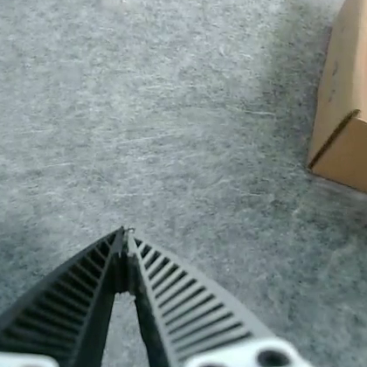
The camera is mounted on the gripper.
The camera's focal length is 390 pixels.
Q1. How far off is the surface at (245, 53) from the grey carpet near (46, 102)? Measure in cm.
A1. Roughly 14.2 centimetres.

Q2. distance from the surface at (353, 104) to the surface at (62, 218)? Measure in cm.
A2. Best guess: 14.9 centimetres.

Q3. Range to the surface at (353, 104)? Measure in cm.
A3. Approximately 19.1 centimetres.

Q4. How far do you reckon the surface at (204, 113) is from the surface at (21, 264)? Measure in cm.
A4. My estimate is 13.8 centimetres.

Q5. Pick the nearer of the surface at (21, 264) and the grey carpet near (46, 102).
A5. The surface at (21, 264) is closer.

Q6. Estimate depth: the surface at (204, 113). Measure in cm.
A6. 24.5 centimetres, roughly.

Q7. How far off is the surface at (171, 114) from whoever took this picture? Measure in cm.
A7. Estimated at 24.1 centimetres.

